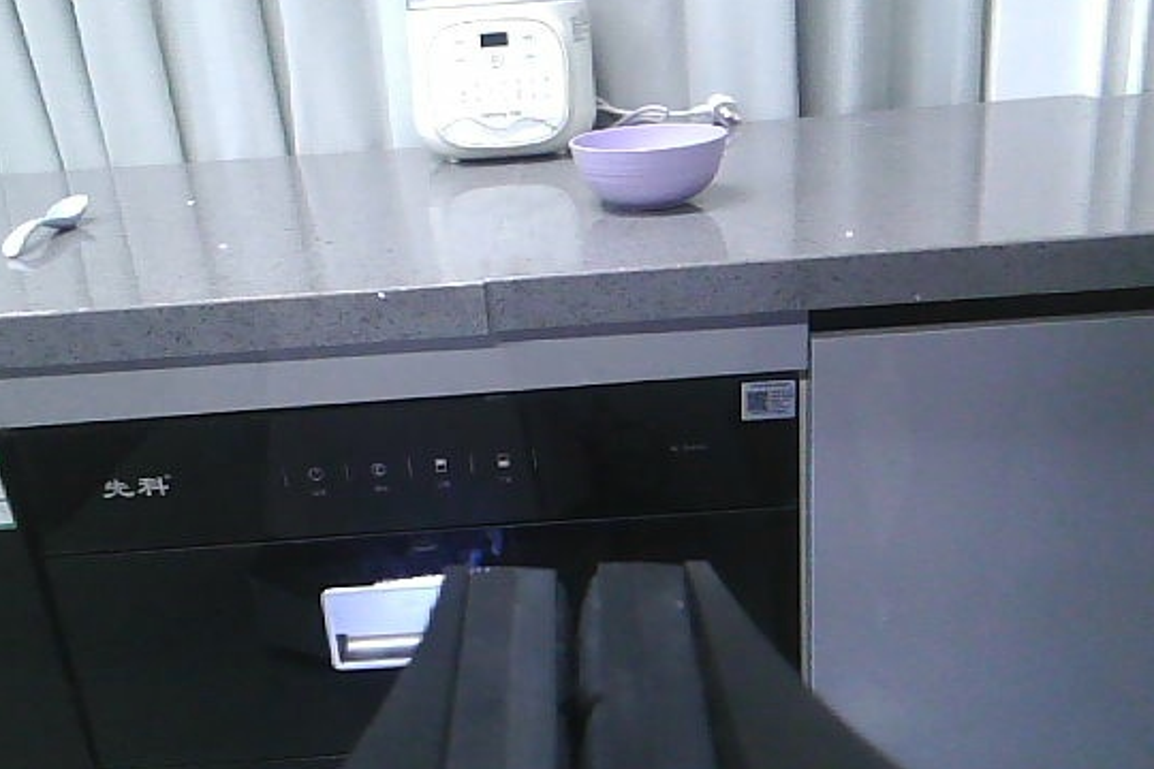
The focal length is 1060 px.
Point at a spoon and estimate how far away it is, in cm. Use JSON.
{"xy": [65, 212], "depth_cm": 100.1}
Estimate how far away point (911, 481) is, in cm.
79.5
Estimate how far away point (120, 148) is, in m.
1.354
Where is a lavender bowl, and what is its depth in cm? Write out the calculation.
Pixel: (640, 165)
Edge pixels: (582, 171), (718, 161)
Apparent span = √((718 − 582)² + (171 − 161)²) = 136 px
Physical span ≈ 11.3 cm
Depth = focal length × physical span ÷ apparent span = 1060 × 11.3 ÷ 136 = 88.1 cm
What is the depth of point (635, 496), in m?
0.810
